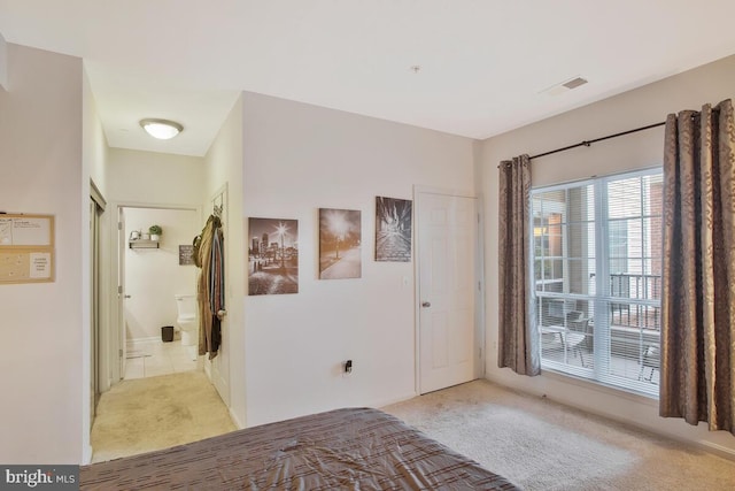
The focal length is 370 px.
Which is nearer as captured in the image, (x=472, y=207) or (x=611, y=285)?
(x=611, y=285)

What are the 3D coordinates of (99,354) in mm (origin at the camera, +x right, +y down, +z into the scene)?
(-2717, 1105, 3793)

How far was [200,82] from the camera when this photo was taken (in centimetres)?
276

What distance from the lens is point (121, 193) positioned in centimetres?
414

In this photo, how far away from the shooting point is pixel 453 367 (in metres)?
3.99

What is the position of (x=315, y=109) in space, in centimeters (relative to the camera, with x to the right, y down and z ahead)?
(-45, -117, 322)

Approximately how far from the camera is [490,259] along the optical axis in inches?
165

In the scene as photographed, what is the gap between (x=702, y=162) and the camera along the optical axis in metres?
2.49

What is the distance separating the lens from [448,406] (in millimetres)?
3451

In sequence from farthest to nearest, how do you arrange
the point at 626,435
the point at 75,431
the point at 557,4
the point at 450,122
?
the point at 450,122
the point at 626,435
the point at 75,431
the point at 557,4

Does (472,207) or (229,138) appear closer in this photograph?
(229,138)

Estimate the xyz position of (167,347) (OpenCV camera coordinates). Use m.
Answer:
(-3.10, 1.58, 5.79)

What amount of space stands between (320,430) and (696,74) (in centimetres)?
340

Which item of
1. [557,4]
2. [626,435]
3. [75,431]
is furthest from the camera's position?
[626,435]

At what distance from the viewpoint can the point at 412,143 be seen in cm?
378

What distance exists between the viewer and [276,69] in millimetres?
2590

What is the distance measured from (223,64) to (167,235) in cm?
457

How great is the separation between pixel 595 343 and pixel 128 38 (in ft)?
13.6

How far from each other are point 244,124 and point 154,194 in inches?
80.8

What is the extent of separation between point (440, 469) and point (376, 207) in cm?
248

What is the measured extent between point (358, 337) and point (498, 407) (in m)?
1.43

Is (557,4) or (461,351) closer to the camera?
(557,4)

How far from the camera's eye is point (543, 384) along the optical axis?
3.64 meters
